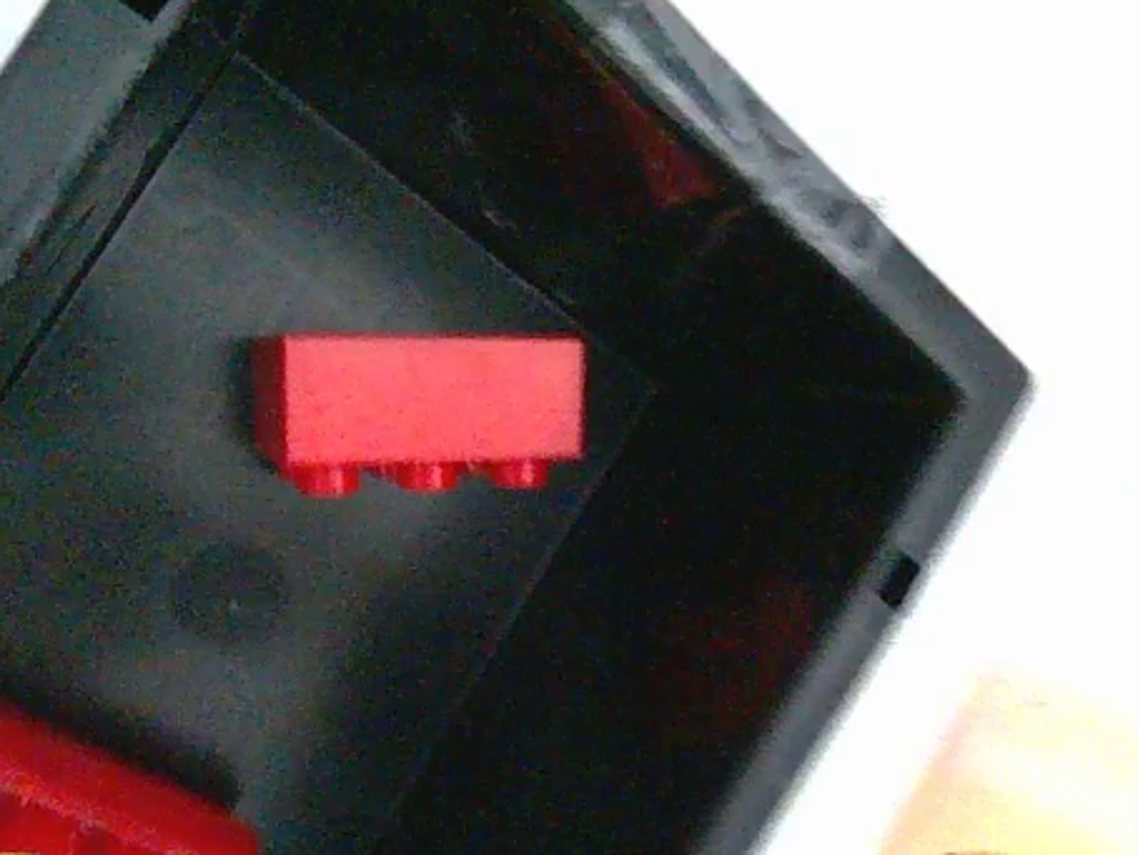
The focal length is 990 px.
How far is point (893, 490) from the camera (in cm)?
13.2
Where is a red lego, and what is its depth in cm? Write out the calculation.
Location: (414, 409)
Opposite edges: (256, 416), (582, 416)
Size in pixels = 582 - 256 = 326 px
Real size ≈ 5.2 cm
Depth = focal length · real size / size in pixels = 990 · 5.2 / 326 = 15.8 cm
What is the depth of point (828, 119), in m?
0.206
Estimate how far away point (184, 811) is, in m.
0.164
